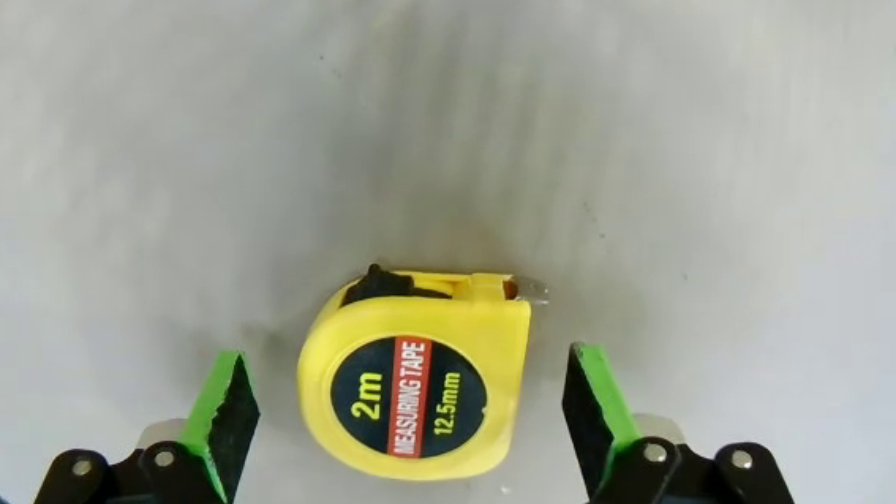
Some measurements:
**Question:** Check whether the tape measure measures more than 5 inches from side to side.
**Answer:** no

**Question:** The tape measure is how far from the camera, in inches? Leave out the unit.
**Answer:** 5.3

